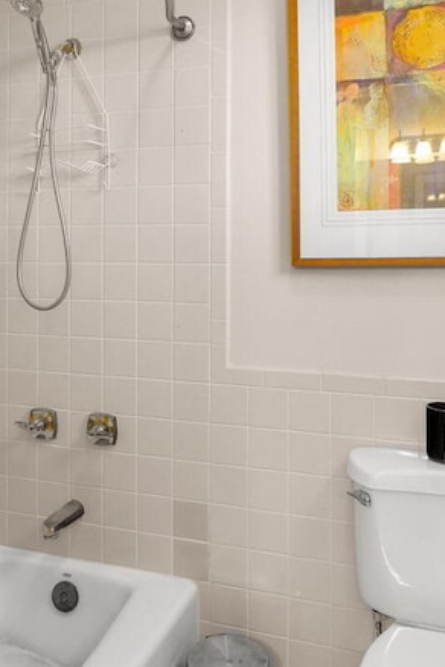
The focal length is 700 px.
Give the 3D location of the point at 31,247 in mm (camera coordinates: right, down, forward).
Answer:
(-564, -258, 2032)

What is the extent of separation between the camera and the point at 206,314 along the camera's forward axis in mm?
1883

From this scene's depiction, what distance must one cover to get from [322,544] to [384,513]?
0.84 ft

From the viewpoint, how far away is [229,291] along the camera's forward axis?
1866 mm

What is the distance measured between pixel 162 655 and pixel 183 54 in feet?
4.89

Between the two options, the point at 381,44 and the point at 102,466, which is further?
the point at 102,466

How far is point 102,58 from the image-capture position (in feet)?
6.20

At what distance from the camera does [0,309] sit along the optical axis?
2.10 m

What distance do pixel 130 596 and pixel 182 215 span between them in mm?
1009

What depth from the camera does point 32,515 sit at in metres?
2.13

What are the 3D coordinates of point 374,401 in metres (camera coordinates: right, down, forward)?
(0.37, 0.16, 1.77)

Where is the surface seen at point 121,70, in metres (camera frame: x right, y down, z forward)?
(-0.28, -0.74, 1.87)

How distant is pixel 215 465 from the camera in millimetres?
1927

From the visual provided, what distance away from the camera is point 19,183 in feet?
6.65

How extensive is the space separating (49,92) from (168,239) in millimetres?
556

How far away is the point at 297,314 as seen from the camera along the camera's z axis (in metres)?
1.82

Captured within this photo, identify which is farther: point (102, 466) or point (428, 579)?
point (102, 466)

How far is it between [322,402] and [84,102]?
1.05 meters

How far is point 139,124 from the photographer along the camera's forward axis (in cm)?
187

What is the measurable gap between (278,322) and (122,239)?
0.49m

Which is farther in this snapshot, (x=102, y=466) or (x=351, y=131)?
(x=102, y=466)
